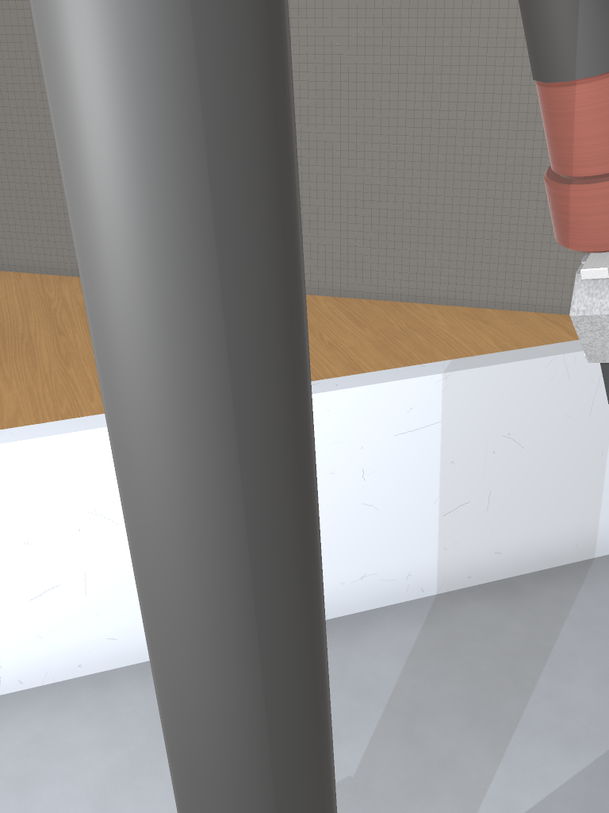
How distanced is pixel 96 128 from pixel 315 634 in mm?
167

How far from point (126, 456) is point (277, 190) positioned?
0.083 m

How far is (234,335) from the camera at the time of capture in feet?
0.757

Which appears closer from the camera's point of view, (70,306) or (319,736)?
(319,736)

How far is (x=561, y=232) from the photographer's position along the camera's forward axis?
50.1 centimetres

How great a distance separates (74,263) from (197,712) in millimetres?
3662

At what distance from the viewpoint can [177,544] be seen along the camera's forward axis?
26.0 cm

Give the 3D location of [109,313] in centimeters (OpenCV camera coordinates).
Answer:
(-4.8, -2.3, 23.3)

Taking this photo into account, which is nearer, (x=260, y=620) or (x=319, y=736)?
(x=260, y=620)

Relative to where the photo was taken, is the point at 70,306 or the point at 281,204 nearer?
the point at 281,204

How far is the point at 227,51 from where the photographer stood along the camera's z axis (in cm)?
20.2

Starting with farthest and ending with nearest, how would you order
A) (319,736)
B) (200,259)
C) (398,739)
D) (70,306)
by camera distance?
(70,306), (398,739), (319,736), (200,259)

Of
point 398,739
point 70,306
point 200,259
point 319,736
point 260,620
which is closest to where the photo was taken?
point 200,259

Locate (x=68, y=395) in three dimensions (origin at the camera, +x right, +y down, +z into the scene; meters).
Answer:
(-0.699, -0.032, 2.793)

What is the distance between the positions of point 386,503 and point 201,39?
0.533 m

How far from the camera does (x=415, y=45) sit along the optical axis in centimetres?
307.8

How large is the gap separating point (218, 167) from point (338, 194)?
10.604ft

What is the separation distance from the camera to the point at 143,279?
22.2 centimetres

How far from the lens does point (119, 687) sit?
2.190 ft

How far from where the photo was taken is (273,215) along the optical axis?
22.6cm

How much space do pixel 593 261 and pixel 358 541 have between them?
1.003 ft

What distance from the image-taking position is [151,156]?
20.7 cm

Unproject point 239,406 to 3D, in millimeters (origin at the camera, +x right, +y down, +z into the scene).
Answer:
(-17, 0, 240)
